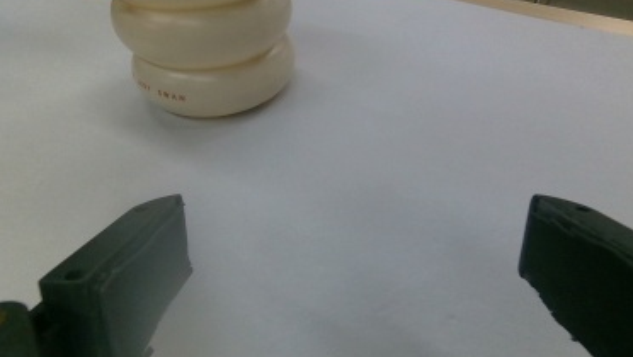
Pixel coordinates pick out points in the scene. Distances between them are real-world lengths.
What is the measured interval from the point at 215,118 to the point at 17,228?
4.43 inches

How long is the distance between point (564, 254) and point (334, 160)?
13.2 centimetres

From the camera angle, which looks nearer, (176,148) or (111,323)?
(111,323)

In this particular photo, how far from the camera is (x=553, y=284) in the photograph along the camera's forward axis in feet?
0.263

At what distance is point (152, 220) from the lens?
7.7cm

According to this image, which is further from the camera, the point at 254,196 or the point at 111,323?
the point at 254,196

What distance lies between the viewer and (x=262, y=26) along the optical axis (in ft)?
0.652

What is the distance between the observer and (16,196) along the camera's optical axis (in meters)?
0.183

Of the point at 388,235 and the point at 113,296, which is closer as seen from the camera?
the point at 113,296

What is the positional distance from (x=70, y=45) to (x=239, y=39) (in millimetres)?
197

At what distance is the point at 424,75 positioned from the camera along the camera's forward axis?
26.0 centimetres

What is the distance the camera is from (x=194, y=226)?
168 mm

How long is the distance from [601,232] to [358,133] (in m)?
0.153

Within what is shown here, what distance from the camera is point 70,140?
0.214 m

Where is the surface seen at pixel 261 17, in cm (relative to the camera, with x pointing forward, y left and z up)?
(19.6, 2.9, 8.5)

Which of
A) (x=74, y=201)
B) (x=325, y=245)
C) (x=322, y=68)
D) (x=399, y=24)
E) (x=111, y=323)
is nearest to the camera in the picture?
(x=111, y=323)

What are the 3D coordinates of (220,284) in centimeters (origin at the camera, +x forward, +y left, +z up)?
(14.7, 3.8, -4.3)

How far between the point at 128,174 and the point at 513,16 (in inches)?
13.34

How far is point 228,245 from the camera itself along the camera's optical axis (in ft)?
0.527

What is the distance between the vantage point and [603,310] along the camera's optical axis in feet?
0.223

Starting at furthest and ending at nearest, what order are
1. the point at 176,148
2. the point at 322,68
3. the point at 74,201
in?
the point at 322,68, the point at 176,148, the point at 74,201

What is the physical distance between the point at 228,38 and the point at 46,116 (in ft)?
0.442

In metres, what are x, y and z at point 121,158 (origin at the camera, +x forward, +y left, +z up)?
(0.202, 0.106, 0.011)
